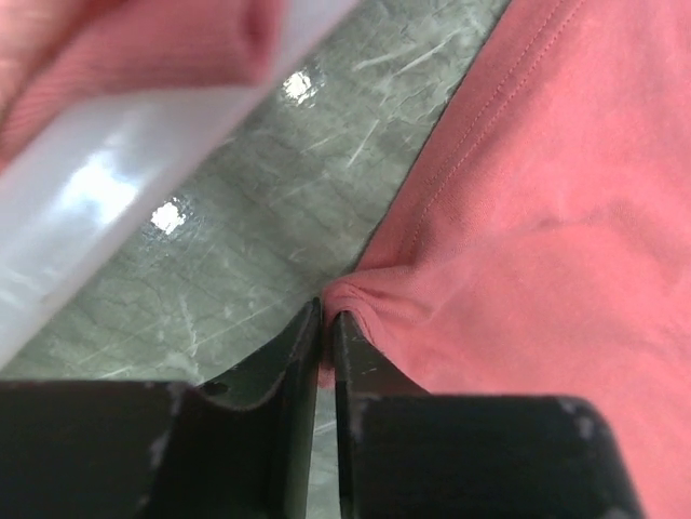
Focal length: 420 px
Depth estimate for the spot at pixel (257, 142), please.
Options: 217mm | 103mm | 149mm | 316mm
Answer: 149mm
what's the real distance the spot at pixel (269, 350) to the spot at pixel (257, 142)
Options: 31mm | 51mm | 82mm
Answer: 82mm
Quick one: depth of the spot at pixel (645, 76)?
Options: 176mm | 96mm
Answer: 176mm
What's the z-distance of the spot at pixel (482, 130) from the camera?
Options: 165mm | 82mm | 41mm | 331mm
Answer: 165mm
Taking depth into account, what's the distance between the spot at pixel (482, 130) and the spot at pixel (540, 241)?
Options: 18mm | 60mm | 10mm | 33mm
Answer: 60mm
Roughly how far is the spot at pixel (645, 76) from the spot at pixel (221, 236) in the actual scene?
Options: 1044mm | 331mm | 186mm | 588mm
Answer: 186mm
